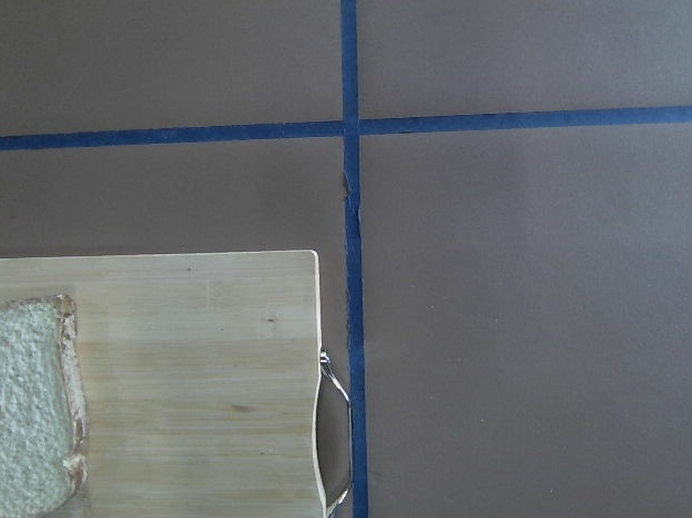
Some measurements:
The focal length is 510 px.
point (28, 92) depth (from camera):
34.6 cm
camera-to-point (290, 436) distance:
32.1 cm
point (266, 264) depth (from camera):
32.4 cm
